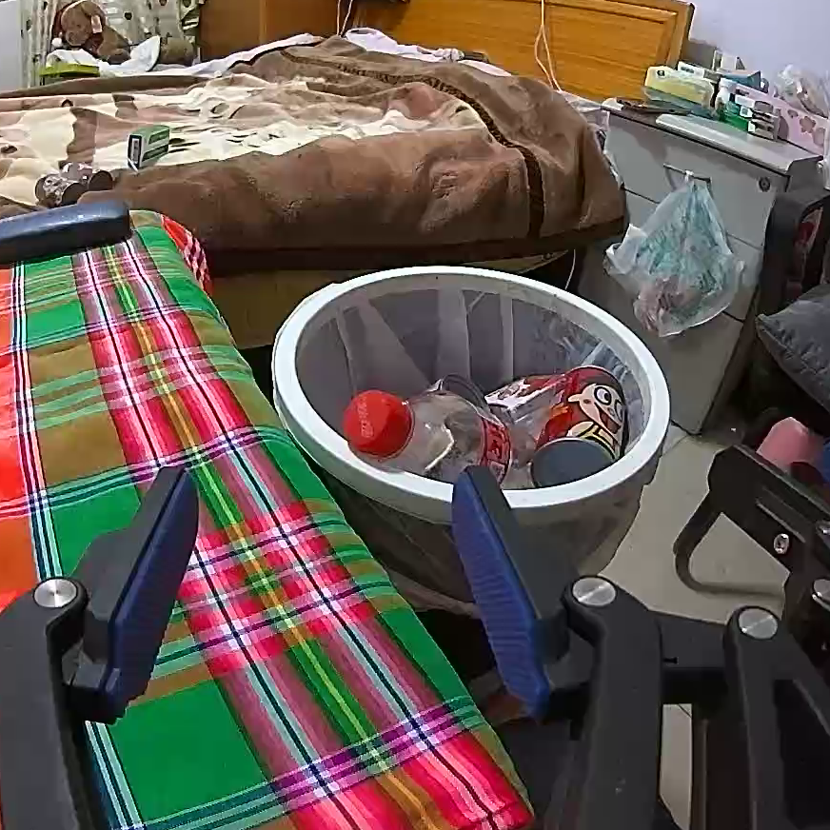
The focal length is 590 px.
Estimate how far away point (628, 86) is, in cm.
122.2
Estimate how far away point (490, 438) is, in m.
0.293
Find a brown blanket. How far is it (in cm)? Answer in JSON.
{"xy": [333, 155], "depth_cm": 85.8}
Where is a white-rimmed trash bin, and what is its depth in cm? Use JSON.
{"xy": [391, 331], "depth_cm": 43.8}
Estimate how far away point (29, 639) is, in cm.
6.3
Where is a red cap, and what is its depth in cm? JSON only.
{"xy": [375, 422], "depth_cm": 26.2}
